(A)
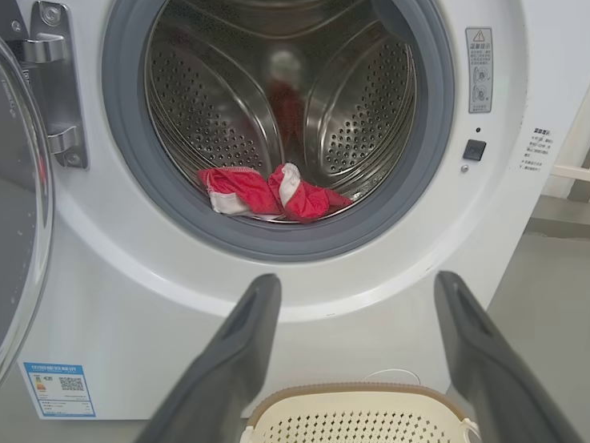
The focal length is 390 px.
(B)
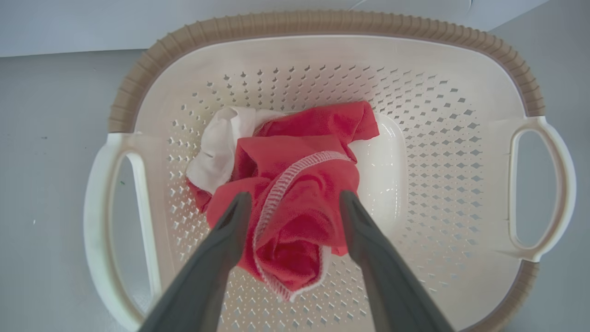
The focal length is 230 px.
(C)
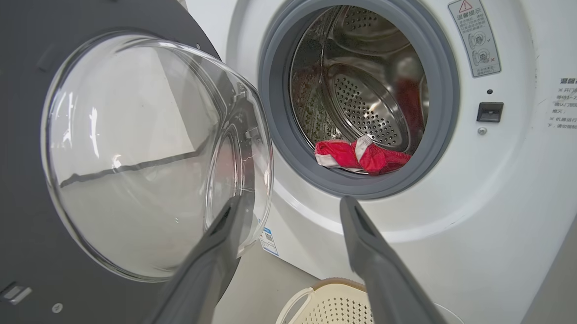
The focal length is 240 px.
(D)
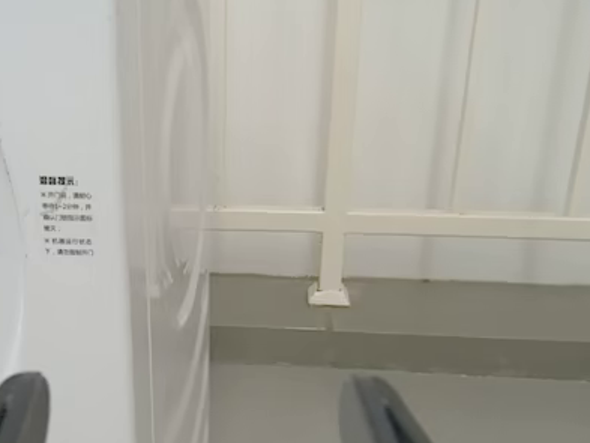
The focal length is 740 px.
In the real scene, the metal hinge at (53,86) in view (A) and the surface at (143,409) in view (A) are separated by 0.423 meters, point to point.
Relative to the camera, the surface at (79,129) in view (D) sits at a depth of 0.385 meters.
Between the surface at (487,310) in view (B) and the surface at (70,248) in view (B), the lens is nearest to the surface at (487,310) in view (B).
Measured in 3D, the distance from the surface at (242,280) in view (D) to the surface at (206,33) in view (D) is 0.716 meters.
